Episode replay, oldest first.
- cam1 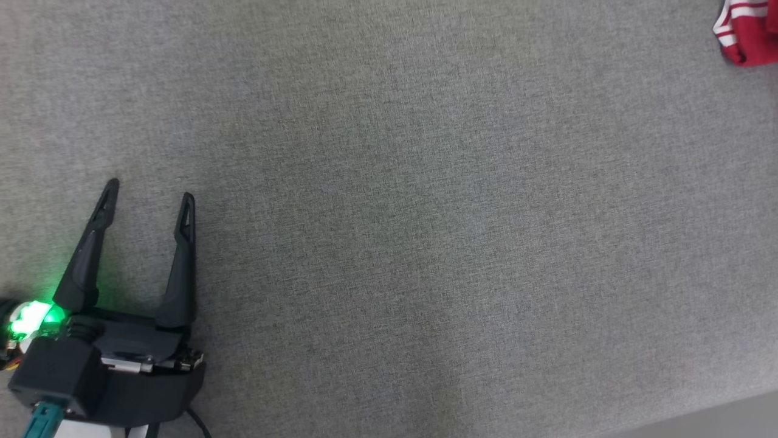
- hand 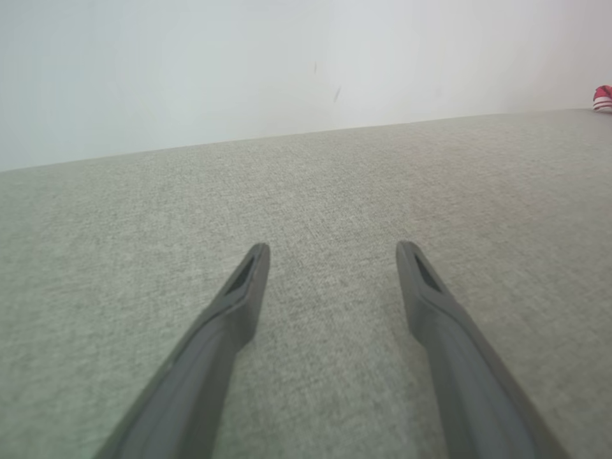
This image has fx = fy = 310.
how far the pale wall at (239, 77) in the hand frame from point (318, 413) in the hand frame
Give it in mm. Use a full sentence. A straight line from the pale wall at (239, 77) in the hand frame to point (318, 413) in the hand frame would be 423 mm long.
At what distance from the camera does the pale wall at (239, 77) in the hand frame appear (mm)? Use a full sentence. The distance from the camera to the pale wall at (239, 77) in the hand frame is 418 mm.
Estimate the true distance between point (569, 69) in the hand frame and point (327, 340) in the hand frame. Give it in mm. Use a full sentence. Measured point to point, point (569, 69) in the hand frame and point (327, 340) in the hand frame are 811 mm apart.
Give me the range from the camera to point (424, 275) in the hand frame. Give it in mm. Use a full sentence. The camera is separated from point (424, 275) in the hand frame by 112 mm.
